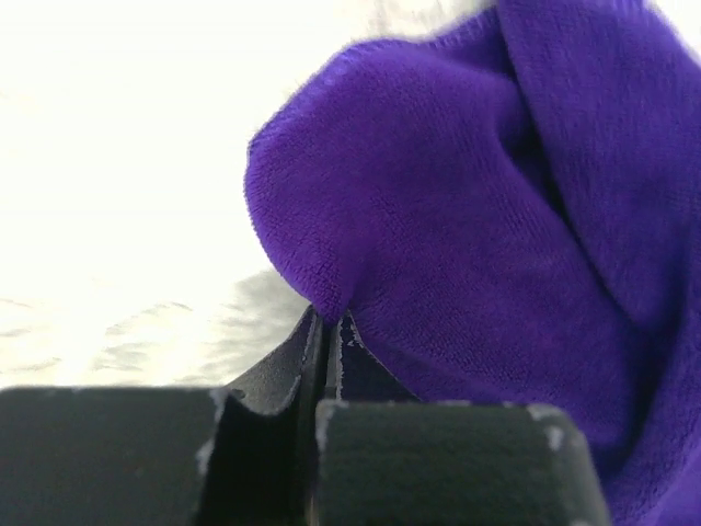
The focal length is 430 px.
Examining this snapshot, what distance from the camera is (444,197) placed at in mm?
134

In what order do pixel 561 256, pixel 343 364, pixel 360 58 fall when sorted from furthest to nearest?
pixel 561 256
pixel 360 58
pixel 343 364

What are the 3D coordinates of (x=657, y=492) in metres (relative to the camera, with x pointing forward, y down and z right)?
(0.128, 0.068, 0.093)

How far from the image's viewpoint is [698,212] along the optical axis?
0.409ft

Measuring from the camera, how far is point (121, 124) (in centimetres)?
13.0

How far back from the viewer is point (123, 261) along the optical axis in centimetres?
14.4

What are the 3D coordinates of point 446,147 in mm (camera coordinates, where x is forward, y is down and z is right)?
(127, -35, 29)

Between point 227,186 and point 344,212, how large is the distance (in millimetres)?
41

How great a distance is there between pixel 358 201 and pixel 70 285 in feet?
0.337

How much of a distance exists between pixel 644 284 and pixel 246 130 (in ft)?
0.442

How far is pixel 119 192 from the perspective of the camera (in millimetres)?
136

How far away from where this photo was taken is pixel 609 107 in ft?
0.400

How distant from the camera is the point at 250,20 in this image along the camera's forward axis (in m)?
0.124

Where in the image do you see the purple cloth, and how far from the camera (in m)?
[493,219], 0.135 m

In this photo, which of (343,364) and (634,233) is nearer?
(343,364)

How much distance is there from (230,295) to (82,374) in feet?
0.211

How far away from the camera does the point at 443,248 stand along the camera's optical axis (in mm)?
139

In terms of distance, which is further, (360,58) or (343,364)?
(360,58)
